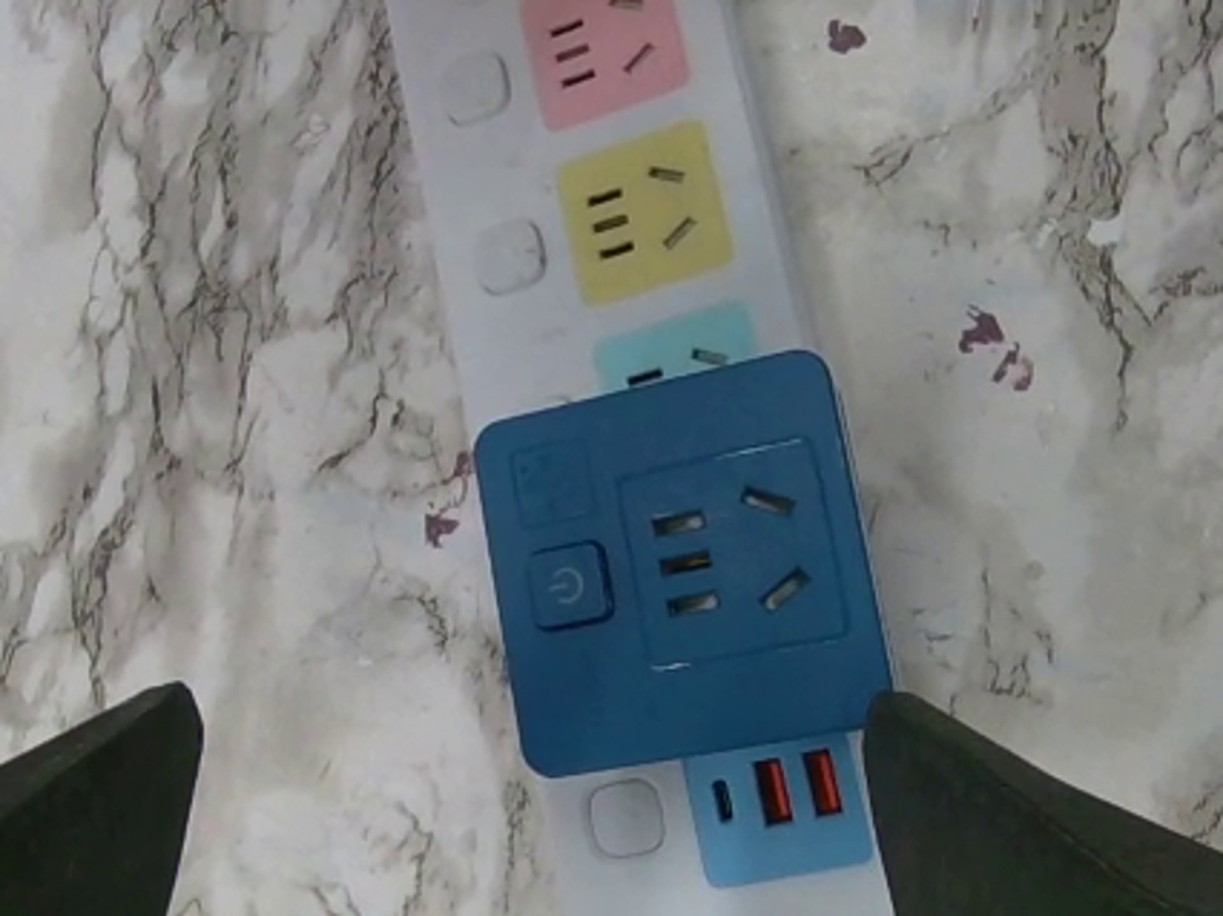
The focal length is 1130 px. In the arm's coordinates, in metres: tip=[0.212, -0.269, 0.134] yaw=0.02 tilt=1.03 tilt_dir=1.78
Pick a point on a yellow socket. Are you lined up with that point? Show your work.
Yellow socket: pixel (635, 216)
Going straight down, the gripper lands at: (593, 717)
Gap right in the picture ≈ -0.006 m (as if seen from straight overhead; perspective puts the point's pixel right of the landing spot)
Gap up in the picture ≈ 0.108 m
Picture right, in the arm's axes = (cos(yaw), sin(yaw)) = (cos(0.02), sin(0.02)) = (1.000, 0.020)
Picture up, in the arm's axes = (-sin(yaw), cos(yaw)) = (-0.020, 1.000)
Move = gap right * picture right + gap up * picture up = -0.006 * (1.000, 0.020) + 0.108 * (-0.020, 1.000) = (-0.008, 0.108) m
Target = tip + move = (0.212, -0.269) + (-0.008, 0.108) = (0.204, -0.161) m
Distance to move = sqrt((-0.008)^2 + 0.108^2) = 0.108 m
Lined up (within 0.02 m)? 0.108 >= 0.02, so no
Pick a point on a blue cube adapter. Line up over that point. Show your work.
Blue cube adapter: pixel (687, 564)
Going straight down, the gripper lands at: (593, 717)
Gap right in the picture ≈ 0.015 m
Gap up in the picture ≈ 0.024 m
Picture right, in the arm's axes = (cos(yaw), sin(yaw)) = (cos(0.02), sin(0.02)) = (1.000, 0.020)
Picture up, in the arm's axes = (-sin(yaw), cos(yaw)) = (-0.020, 1.000)
Move = gap right * picture right + gap up * picture up = 0.015 * (1.000, 0.020) + 0.024 * (-0.020, 1.000) = (0.015, 0.024) m
Target = tip + move = (0.212, -0.269) + (0.015, 0.024) = (0.227, -0.245) m
Distance to move = sqrt(0.015^2 + 0.024^2) = 0.028 m
Lined up before the move (within 0.02 m)? 0.028 >= 0.02, so no
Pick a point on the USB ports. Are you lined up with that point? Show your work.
USB ports: pixel (779, 796)
Going straight down, the gripper lands at: (593, 717)
Gap right in the picture ≈ 0.021 m
Gap up in the picture ≈ -0.015 m
Picture right, in the arm's axes = (cos(yaw), sin(yaw)) = (cos(0.02), sin(0.02)) = (1.000, 0.020)
Picture up, in the arm's axes = (-sin(yaw), cos(yaw)) = (-0.020, 1.000)
Move = gap right * picture right + gap up * picture up = 0.021 * (1.000, 0.020) + (-0.015) * (-0.020, 1.000) = (0.021, -0.015) m
Target = tip + move = (0.212, -0.269) + (0.021, -0.015) = (0.233, -0.284) m
Distance to move = sqrt(0.021^2 + (-0.015)^2) = 0.026 m
Lined up (within 0.02 m)? 0.026 >= 0.02, so no
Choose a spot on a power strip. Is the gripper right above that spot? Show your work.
Power strip: pixel (518, 248)
Going straight down, the gripper lands at: (593, 717)
Gap right in the picture ≈ -0.033 m
Gap up in the picture ≈ 0.104 m
Picture right, in the arm's axes = (cos(yaw), sin(yaw)) = (cos(0.02), sin(0.02)) = (1.000, 0.020)
Picture up, in the arm's axes = (-sin(yaw), cos(yaw)) = (-0.020, 1.000)
Move = gap right * picture right + gap up * picture up = -0.033 * (1.000, 0.020) + 0.104 * (-0.020, 1.000) = (-0.035, 0.103) m
Target = tip + move = (0.212, -0.269) + (-0.035, 0.103) = (0.177, -0.166) m
Distance to move = sqrt((-0.035)^2 + 0.103^2) = 0.109 m
Lined up (within 0.02 m)? 0.109 >= 0.02, so no
